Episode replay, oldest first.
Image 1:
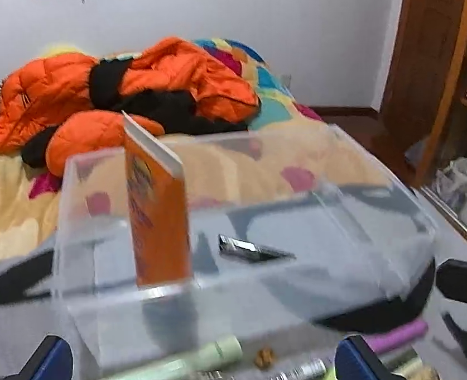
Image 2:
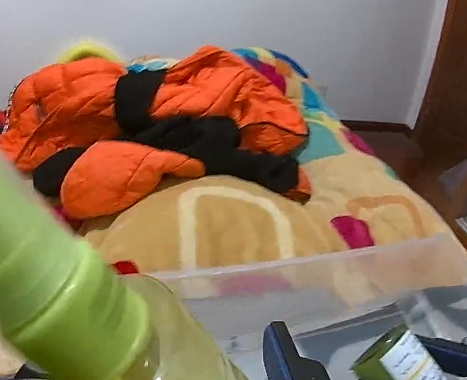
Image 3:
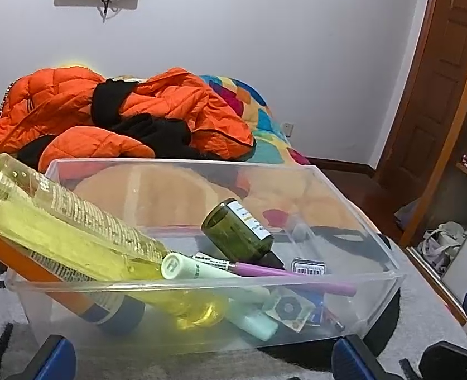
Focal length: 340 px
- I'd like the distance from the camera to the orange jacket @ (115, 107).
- 70.8 centimetres
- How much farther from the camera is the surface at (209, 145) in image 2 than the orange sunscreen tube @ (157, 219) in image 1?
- 36.1 centimetres
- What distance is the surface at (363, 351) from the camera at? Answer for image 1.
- 9.3 centimetres
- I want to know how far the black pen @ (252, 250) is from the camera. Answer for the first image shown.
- 27.8 centimetres
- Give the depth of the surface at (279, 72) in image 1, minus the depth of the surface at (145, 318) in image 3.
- 192.5 centimetres
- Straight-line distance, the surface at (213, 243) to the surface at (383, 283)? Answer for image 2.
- 21.6 centimetres
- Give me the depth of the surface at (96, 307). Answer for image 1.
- 15.3 centimetres
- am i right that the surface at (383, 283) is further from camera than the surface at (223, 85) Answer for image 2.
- No
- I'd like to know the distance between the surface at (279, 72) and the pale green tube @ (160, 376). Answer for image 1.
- 214.2 centimetres
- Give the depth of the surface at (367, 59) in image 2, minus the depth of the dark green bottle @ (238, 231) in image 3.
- 169.7 centimetres
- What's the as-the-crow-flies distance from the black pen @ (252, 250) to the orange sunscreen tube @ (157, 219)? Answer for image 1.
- 13.3 centimetres
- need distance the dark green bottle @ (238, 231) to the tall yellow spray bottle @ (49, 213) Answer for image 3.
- 16.4 centimetres
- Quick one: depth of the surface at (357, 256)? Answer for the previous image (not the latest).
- 20.9 centimetres
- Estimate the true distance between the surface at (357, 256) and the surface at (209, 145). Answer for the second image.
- 35.1 centimetres
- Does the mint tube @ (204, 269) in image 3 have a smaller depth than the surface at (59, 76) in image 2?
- Yes
